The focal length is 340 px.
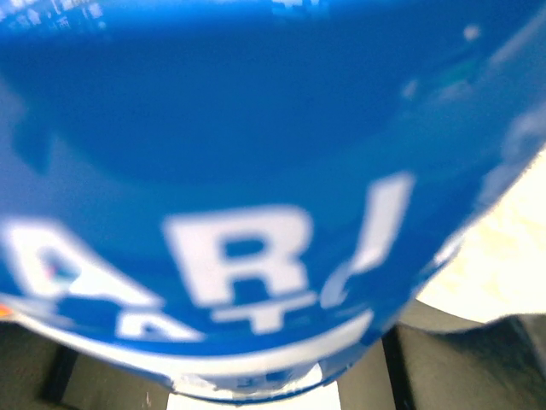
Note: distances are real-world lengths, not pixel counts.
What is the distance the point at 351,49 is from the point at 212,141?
20 mm

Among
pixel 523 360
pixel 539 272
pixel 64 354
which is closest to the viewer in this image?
pixel 523 360

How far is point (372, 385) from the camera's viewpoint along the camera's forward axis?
0.08 meters

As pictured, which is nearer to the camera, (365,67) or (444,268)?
(365,67)

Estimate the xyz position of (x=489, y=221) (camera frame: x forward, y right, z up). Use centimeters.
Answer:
(23.0, 15.1, -1.0)

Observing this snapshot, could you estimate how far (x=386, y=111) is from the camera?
0.142ft

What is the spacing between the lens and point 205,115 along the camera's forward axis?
4.1cm

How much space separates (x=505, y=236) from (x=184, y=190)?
0.815 feet

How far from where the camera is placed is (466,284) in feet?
0.74

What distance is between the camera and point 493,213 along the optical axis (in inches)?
9.05

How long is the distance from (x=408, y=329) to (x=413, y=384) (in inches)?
0.46

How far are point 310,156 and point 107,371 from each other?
6.5 cm

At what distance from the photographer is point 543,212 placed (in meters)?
0.22

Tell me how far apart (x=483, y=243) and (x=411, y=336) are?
0.678 ft

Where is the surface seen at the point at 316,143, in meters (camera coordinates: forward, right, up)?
(0.043, 0.006, 0.008)

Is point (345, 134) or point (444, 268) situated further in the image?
point (444, 268)

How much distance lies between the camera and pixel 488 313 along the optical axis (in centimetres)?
21.8

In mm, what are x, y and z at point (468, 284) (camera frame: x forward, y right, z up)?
(226, 135, -53)

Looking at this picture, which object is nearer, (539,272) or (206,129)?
(206,129)

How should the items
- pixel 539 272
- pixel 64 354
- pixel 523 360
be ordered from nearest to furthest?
pixel 523 360, pixel 64 354, pixel 539 272

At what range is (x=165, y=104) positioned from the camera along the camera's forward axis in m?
0.04

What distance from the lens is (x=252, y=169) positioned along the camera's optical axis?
44 mm

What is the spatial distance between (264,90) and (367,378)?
7.7 cm
